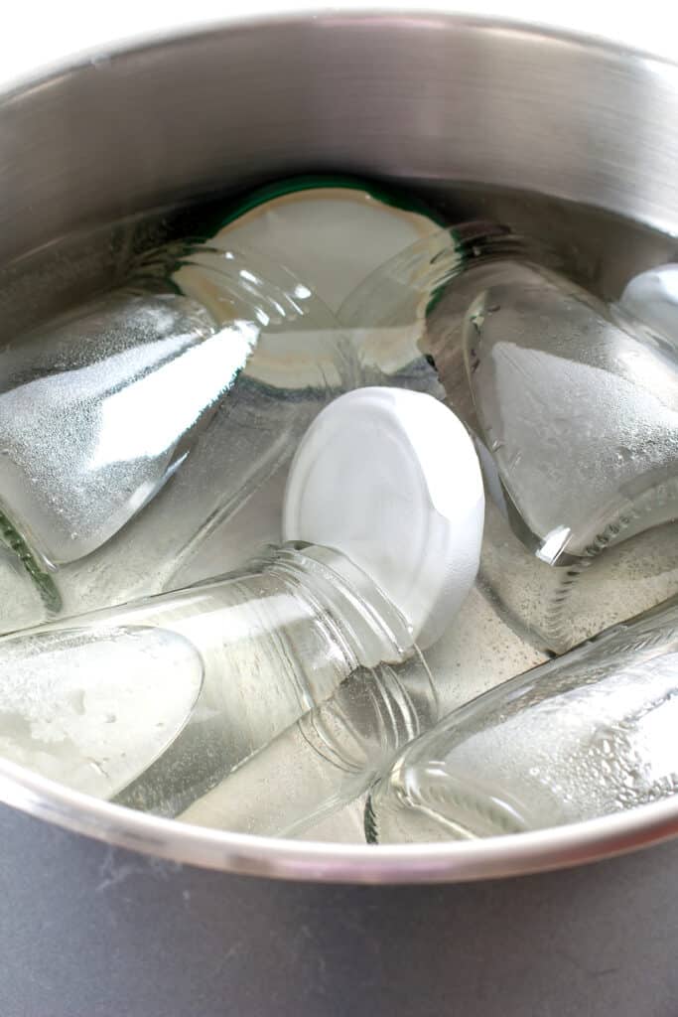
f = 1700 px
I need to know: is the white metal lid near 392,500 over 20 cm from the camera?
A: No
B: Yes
B

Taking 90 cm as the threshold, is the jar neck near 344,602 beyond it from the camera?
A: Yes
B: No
B

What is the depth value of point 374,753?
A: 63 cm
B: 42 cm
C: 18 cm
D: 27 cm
B

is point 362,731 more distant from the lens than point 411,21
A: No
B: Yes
A

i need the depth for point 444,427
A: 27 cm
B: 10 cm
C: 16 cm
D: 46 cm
D

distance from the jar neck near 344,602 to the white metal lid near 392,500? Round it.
4 cm

